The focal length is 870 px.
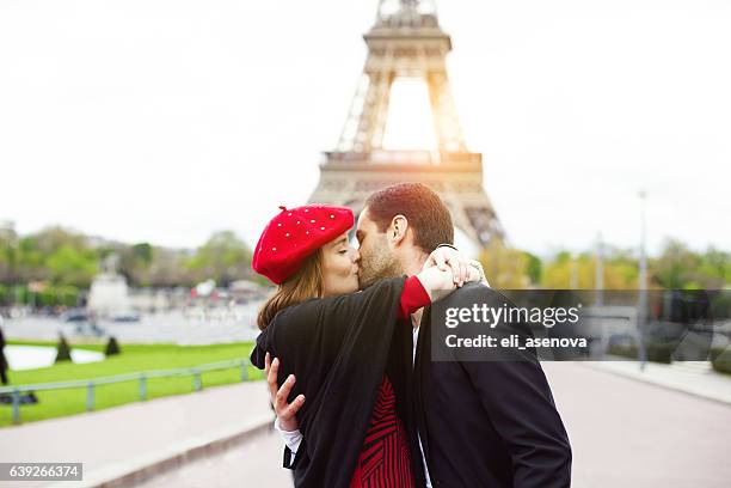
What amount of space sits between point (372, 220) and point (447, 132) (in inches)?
1510

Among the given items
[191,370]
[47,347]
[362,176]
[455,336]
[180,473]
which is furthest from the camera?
[362,176]

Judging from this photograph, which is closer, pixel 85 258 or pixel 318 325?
pixel 318 325

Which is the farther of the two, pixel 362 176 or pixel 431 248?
pixel 362 176

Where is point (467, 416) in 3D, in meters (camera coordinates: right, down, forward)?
(0.26, 0.44, 2.22)

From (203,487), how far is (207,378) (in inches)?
440

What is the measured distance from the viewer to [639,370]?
23.0 meters

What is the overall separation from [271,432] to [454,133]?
100 feet

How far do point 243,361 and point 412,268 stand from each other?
51.7 feet

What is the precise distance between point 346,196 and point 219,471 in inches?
1185

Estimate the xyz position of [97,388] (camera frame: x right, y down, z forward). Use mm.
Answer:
(-4505, 2418, 14578)

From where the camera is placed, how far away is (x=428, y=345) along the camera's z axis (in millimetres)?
2289

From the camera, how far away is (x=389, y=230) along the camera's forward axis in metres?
2.53

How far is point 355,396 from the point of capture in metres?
2.26

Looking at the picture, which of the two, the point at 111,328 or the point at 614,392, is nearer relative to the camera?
the point at 614,392

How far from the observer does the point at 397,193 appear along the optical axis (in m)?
2.52

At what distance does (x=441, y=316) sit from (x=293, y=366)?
0.44 meters

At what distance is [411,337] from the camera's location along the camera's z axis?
8.23ft

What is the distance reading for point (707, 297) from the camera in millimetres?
3322

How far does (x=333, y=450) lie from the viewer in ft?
7.52

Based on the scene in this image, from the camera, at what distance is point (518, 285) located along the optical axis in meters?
47.8

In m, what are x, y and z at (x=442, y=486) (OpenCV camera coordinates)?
(0.20, 0.63, 2.26)

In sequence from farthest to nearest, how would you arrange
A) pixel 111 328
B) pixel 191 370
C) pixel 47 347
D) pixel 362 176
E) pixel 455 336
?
pixel 111 328
pixel 362 176
pixel 47 347
pixel 191 370
pixel 455 336
